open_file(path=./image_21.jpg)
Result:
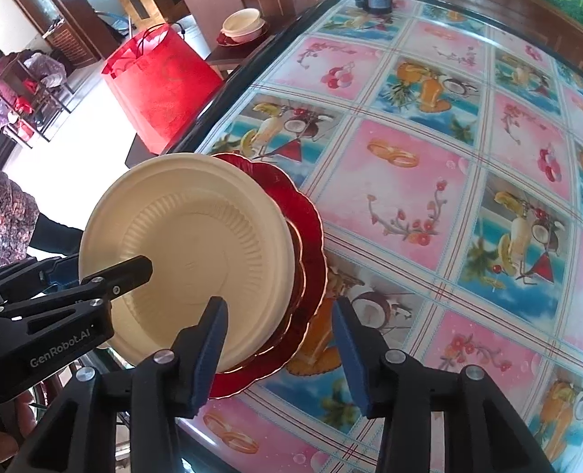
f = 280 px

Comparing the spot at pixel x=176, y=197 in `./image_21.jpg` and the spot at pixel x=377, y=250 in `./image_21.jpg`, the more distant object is the spot at pixel x=377, y=250 in `./image_21.jpg`.
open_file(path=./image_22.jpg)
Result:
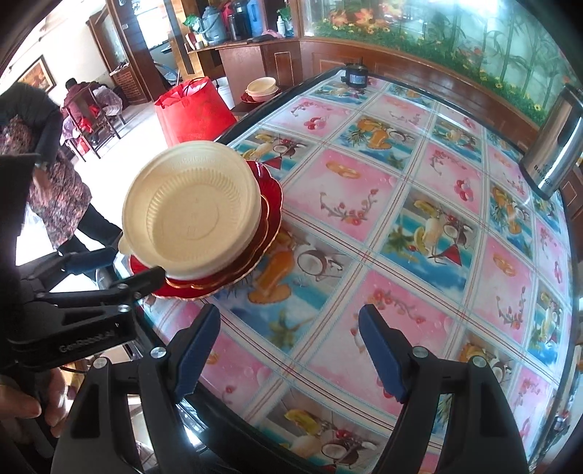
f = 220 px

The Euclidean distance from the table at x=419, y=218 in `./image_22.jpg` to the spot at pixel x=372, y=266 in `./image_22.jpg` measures 10 cm.
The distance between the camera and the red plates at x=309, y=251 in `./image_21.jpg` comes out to 19 cm.
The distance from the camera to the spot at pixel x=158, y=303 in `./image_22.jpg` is 23 cm.
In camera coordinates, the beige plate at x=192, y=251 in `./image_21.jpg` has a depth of 18 cm.
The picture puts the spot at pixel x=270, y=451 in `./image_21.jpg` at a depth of 18 cm.
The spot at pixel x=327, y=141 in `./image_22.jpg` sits 34 cm from the camera.
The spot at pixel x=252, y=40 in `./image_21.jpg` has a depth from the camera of 80 cm.
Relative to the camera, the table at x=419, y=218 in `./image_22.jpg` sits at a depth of 26 cm.
